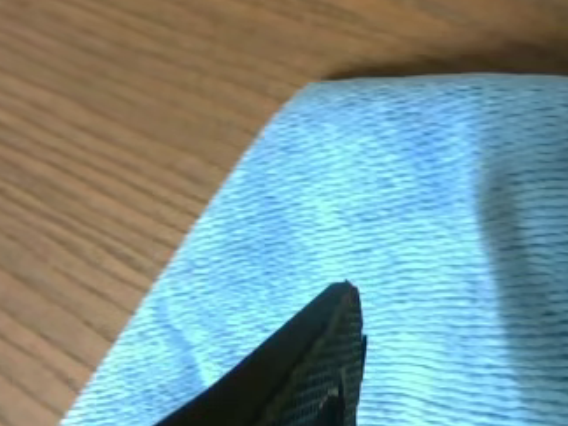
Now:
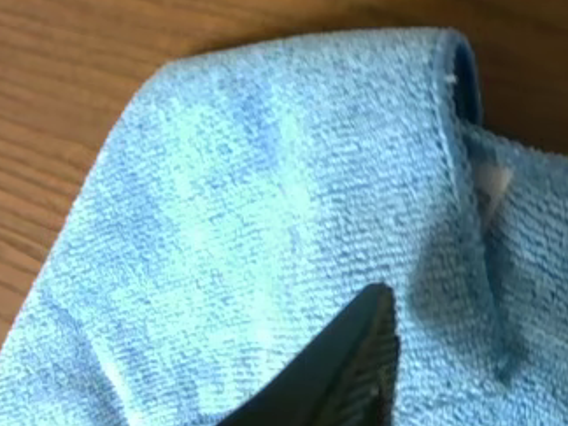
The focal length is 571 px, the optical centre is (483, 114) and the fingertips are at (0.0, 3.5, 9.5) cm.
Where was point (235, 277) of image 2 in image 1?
[375, 316]
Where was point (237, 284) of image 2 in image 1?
[376, 323]
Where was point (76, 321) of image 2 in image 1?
[187, 343]
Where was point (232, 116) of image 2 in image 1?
[400, 150]
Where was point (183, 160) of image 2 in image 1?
[331, 188]
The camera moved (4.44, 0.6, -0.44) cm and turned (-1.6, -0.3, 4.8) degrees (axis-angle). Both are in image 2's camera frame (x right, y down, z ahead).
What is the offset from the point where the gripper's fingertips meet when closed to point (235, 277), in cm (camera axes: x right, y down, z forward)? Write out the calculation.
In image 1: (375, 316)
Lens distortion: small
Corrected for the turn = (375, 316) rotated by (1.6, 0.3, -4.8) degrees = (396, 306)
Shift in x = 396 - 235 = 161 px
Pixels from centre = 396 - 483 = -87 px
Depth = (focal length * move right - pixels from centre * move ahead) / shift = (571 * 4.44 - (-87) * (-0.44)) / 161 = (2535.24 - 38.28) / 161 = 2496.96 / 161 = 15.5 cm
Right of the camera = (x - centre x) * depth / focal length = (235 - 483) * 15.5 / 571 = -6.7 cm
Down from the camera = (y - centre y) * depth / focal length = (277 - 114) * 15.5 / 571 = 4.4 cm
Offset = (right, down, depth) - fingertips = (-6.7, 4.4, 15.5) - (0.0, 3.5, 9.5) = (-6.7, 0.9, 6.0) cm
Between the fingers? no
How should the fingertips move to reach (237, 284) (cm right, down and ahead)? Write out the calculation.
In image 1: (376, 323)
Lens distortion: small
Corrected for the turn = (376, 323) rotated by (1.6, 0.3, -4.8) degrees = (397, 313)
Shift in x = 397 - 237 = 160 px
Pixels from centre = 397 - 483 = -86 px
Depth = (focal length * move right - pixels from centre * move ahead) / shift = (571 * 4.44 - (-86) * (-0.44)) / 160 = (2535.24 - 37.84) / 160 = 2497.4 / 160 = 15.6 cm
Right of the camera = (x - centre x) * depth / focal length = (237 - 483) * 15.6 / 571 = -6.7 cm
Down from the camera = (y - centre y) * depth / focal length = (284 - 114) * 15.6 / 571 = 4.6 cm
Offset = (right, down, depth) - fingertips = (-6.7, 4.6, 15.6) - (0.0, 3.5, 9.5) = (-6.7, 1.1, 6.1) cm
Between the fingers? no
